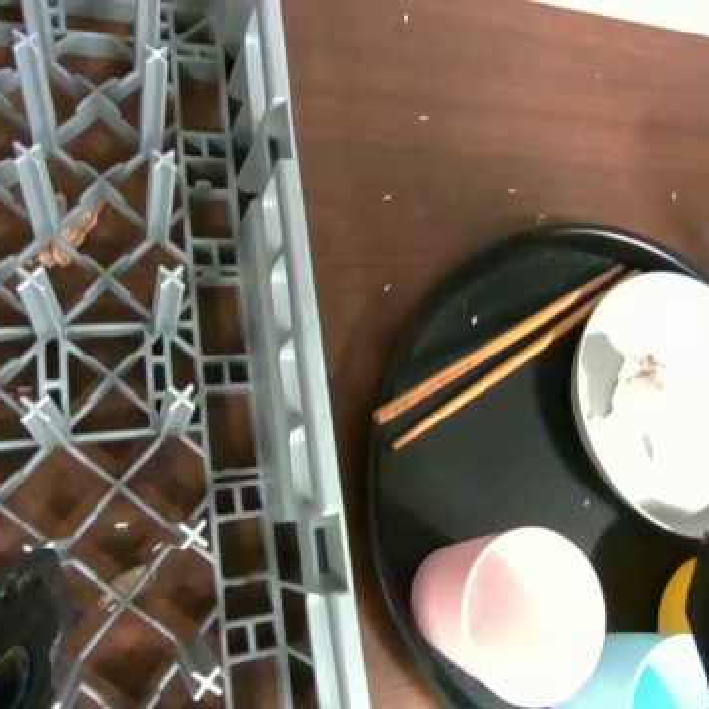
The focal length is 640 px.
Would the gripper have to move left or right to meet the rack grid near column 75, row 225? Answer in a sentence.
Measured against the claw, the rack grid near column 75, row 225 lies left.
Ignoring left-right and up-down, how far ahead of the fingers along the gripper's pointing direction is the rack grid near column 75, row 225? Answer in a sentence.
Counting only the direction the gripper points, the rack grid near column 75, row 225 is ahead of the jaw tips by 26.0cm.
